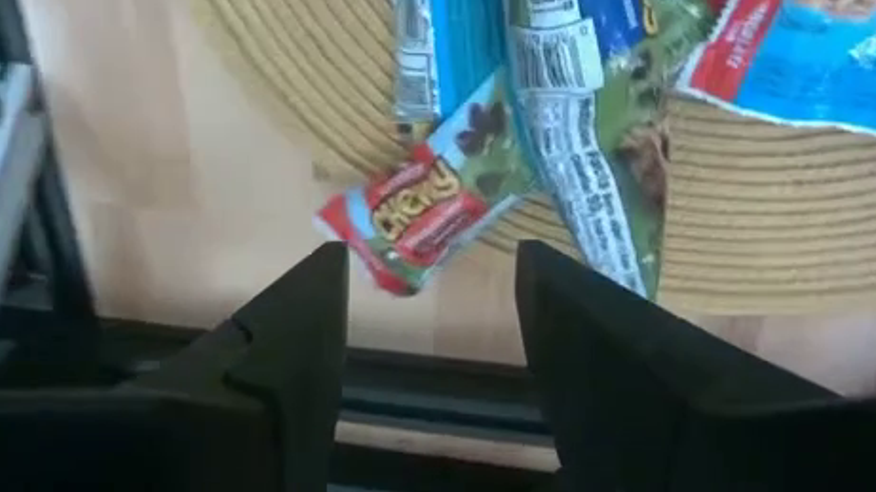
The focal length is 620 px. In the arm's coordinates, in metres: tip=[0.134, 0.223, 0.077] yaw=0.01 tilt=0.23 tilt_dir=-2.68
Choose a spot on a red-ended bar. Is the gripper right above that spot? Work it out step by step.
Red-ended bar: pixel (420, 202)
Spot straight below the gripper: (463, 123)
Gap right in the image: about -0.010 m
Gap up in the image: about -0.027 m
Image right, in the arm's axes = (cos(yaw), sin(yaw)) = (cos(0.01), sin(0.01)) = (1.000, 0.010)
Image up, in the arm's axes = (-sin(yaw), cos(yaw)) = (-0.010, 1.000)
Move = gap right * image right + gap up * image up = -0.010 * (1.000, 0.010) + (-0.027) * (-0.010, 1.000) = (-0.010, -0.027) m
New position = tip + move = (0.134, 0.223) + (-0.010, -0.027) = (0.124, 0.196) m
Length of the move = sqrt((-0.010)^2 + (-0.027)^2) = 0.029 m
Lined up (within 0.02 m)? 0.029 >= 0.02, so no
